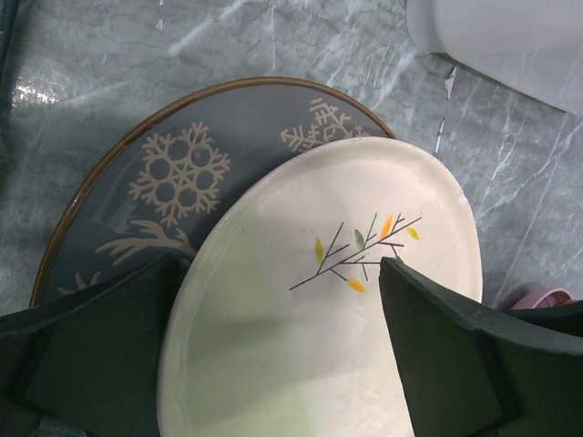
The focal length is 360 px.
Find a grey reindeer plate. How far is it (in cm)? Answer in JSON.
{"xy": [158, 191], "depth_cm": 14.1}
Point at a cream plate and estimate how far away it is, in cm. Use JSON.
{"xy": [278, 350], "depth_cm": 17.7}
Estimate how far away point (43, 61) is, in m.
0.124
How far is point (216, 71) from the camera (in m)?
0.159
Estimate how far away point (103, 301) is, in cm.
9.3
